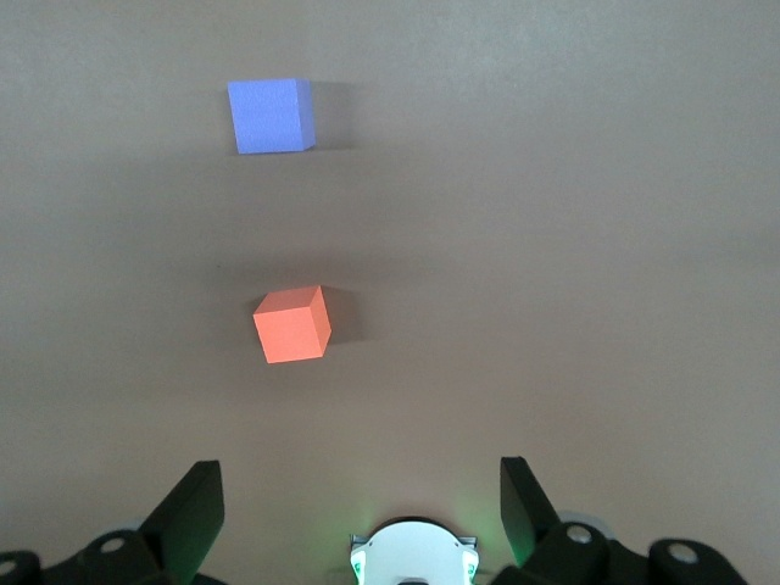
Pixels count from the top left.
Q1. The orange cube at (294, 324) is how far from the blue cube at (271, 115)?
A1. 20.5 cm

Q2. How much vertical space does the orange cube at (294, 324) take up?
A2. 6.1 cm

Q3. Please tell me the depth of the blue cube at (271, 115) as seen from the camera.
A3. 40.8 cm

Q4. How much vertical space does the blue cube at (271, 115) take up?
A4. 6.2 cm

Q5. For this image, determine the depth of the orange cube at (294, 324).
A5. 49.1 cm

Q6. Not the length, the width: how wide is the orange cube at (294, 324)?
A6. 7.7 cm

